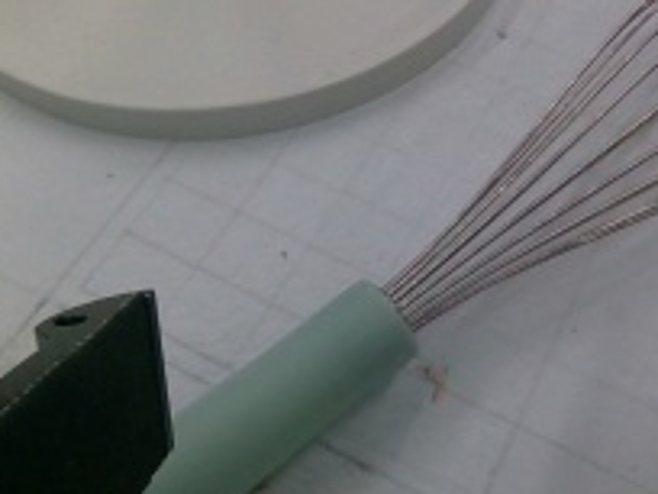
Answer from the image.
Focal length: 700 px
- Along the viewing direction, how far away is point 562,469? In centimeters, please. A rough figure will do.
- 16 cm
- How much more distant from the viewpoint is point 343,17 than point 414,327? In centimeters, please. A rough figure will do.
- 4 cm
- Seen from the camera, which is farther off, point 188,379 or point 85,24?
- Point 85,24
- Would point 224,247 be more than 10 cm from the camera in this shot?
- Yes
